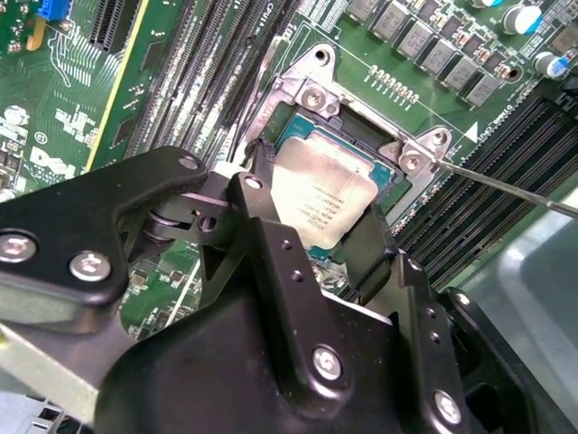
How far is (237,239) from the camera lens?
99 mm

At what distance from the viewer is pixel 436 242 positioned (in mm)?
166

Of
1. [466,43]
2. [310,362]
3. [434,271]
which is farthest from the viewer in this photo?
[434,271]

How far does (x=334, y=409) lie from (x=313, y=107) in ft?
0.33

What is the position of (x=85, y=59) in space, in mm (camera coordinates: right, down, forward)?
(-76, -58, 132)

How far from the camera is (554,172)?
0.473 feet

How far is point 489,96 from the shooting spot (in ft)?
0.42

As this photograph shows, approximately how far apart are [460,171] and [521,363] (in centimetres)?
6.4

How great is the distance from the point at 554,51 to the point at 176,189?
0.445 feet

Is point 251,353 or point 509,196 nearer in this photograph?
point 251,353

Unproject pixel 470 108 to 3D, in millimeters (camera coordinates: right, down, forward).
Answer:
(70, -40, 135)

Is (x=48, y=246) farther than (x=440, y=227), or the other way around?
(x=440, y=227)

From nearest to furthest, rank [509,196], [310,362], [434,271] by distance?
[310,362]
[509,196]
[434,271]

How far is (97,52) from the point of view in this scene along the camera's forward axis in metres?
0.13

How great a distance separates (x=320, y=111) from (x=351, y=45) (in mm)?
25

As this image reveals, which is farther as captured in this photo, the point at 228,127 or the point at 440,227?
the point at 440,227

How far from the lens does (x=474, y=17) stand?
12.0cm

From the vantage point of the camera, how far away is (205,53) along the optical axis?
128mm

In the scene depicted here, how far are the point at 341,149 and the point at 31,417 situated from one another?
0.24m

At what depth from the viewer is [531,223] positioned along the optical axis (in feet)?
0.52

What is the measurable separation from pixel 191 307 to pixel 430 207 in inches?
5.31

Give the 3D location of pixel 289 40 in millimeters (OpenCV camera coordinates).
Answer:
(1, -61, 125)

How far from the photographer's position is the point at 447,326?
9.4 centimetres
